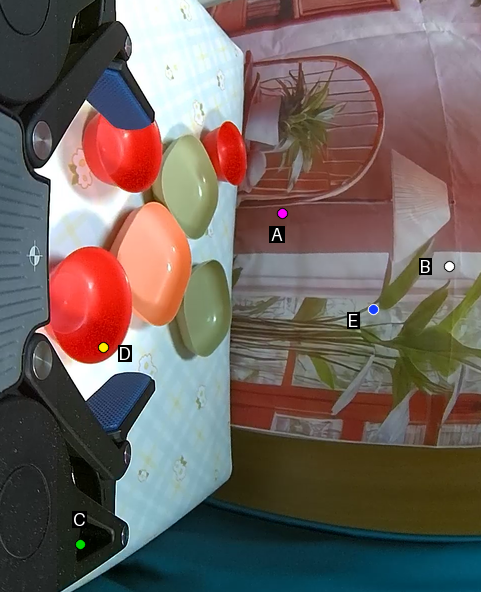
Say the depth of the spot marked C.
7.2 centimetres

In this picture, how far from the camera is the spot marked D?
38.0 centimetres

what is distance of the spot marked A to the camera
83.8 centimetres

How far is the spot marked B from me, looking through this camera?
67.5 centimetres

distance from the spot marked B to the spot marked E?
17.8 centimetres

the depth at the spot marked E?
73.4 centimetres

